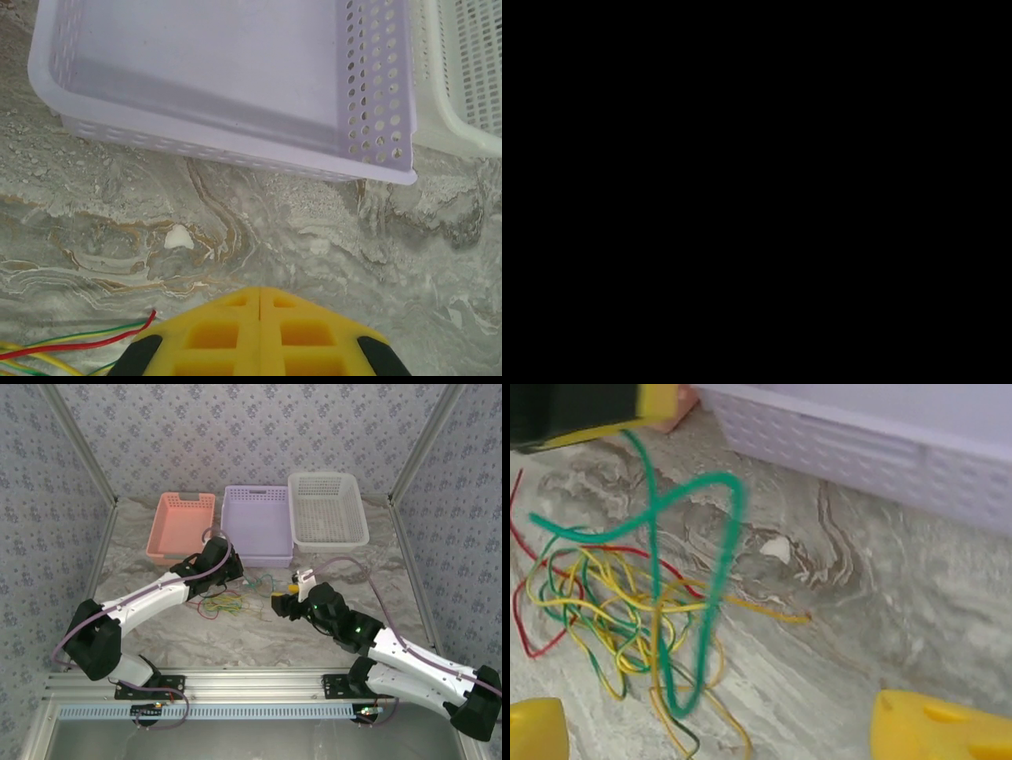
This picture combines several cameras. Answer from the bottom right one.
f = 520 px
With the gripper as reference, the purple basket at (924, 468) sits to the right.
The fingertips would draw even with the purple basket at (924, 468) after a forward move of 205 millimetres.
